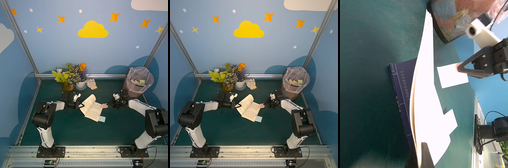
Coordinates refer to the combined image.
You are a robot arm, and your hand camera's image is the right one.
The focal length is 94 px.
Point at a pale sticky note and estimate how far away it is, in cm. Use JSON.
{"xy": [451, 78], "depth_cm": 24.9}
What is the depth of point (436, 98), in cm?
24.8
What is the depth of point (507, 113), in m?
0.669
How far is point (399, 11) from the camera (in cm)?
21.6
